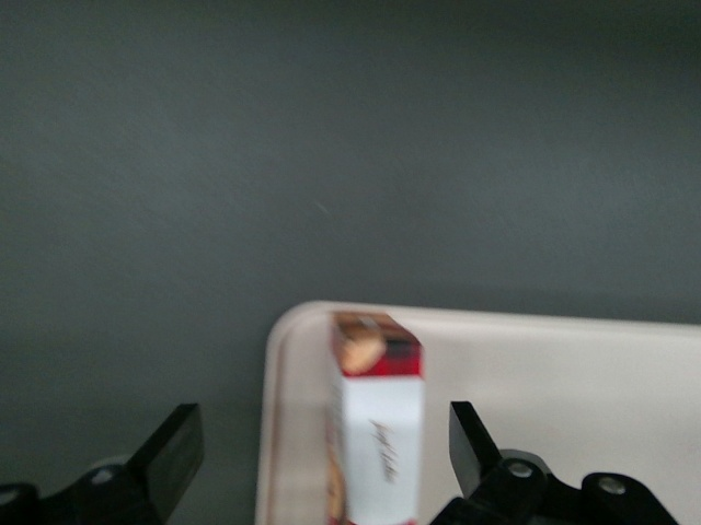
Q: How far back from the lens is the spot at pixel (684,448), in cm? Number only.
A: 29.7
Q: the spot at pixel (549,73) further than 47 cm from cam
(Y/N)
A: N
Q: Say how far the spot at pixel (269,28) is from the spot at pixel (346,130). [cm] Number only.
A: 7.5
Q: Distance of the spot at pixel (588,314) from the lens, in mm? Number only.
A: 288
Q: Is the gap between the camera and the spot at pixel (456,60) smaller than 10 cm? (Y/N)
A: N
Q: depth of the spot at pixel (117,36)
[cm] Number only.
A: 24.2
